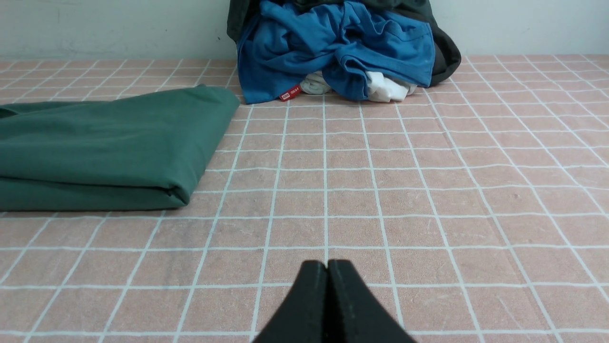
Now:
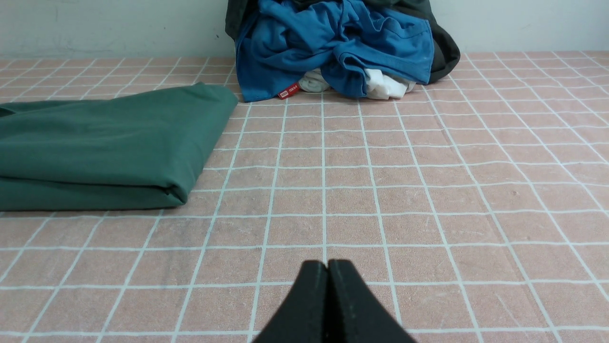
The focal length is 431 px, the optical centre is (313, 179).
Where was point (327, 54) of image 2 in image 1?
[328, 56]
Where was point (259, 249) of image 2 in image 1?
[260, 251]
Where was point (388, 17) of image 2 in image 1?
[389, 20]
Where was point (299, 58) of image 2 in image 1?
[301, 61]
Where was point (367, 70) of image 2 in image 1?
[368, 73]
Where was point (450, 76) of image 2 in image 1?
[451, 79]
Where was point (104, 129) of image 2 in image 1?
[106, 130]
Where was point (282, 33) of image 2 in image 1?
[284, 36]
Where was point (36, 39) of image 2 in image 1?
[38, 40]
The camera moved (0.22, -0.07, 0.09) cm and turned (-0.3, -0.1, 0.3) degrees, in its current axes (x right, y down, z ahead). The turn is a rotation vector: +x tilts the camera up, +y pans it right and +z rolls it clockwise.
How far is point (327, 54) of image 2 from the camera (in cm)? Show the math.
In image 1: (328, 56)
Lens distortion: small
Without the rotation = (328, 56) rotated by (0.3, 0.1, -0.3) degrees = (328, 53)
Disparity in x = 328 - 327 = 1 px, too small to triangulate
Depth by eye ≈ 57.6 cm
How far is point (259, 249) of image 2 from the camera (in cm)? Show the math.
In image 1: (260, 251)
Lens distortion: small
Without the rotation = (260, 251) rotated by (0.3, 0.1, -0.3) degrees = (261, 249)
Disparity in x = 261 - 259 = 2 px, too small to triangulate
Depth by eye ≈ 35.4 cm
